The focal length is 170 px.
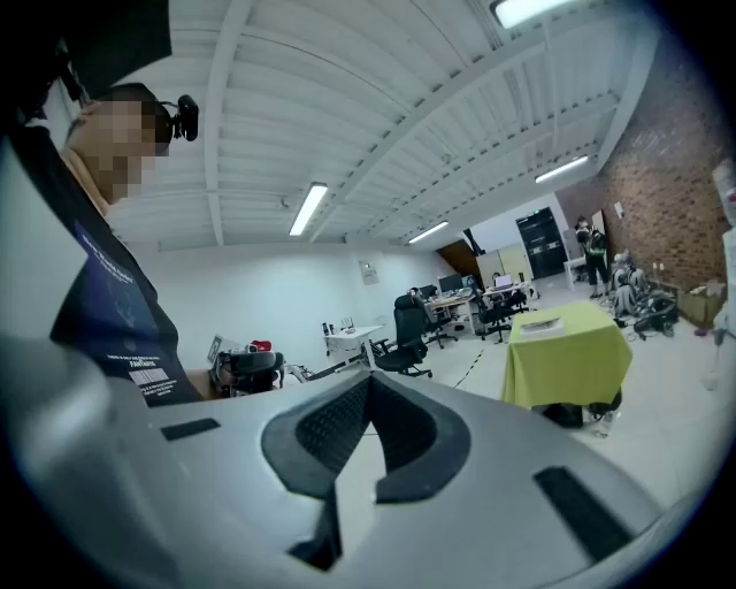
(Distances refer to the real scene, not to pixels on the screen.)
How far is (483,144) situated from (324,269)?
142.70 inches

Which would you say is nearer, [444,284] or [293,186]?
[293,186]

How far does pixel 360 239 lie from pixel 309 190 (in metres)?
2.67

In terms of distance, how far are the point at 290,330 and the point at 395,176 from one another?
316.3 cm

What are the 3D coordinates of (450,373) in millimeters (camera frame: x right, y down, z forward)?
(1098, 1137, 2091)

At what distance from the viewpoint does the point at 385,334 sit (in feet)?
13.63

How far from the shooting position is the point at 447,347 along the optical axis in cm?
297.0

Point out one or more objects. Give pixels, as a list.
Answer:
- table (569,366)
- book (541,324)

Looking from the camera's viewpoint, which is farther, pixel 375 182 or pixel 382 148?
pixel 375 182

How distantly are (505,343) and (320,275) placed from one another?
3.61 meters

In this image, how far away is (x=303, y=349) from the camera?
9.859 feet

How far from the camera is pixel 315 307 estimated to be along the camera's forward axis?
3310 mm

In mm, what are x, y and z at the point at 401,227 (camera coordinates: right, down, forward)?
(905, -1712, 4580)

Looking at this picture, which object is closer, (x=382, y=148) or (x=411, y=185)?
(x=382, y=148)

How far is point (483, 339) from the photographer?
8.958 feet

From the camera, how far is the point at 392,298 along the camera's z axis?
4523 mm

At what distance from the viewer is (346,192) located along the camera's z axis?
2.35 meters

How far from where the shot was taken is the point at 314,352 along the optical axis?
3115 mm
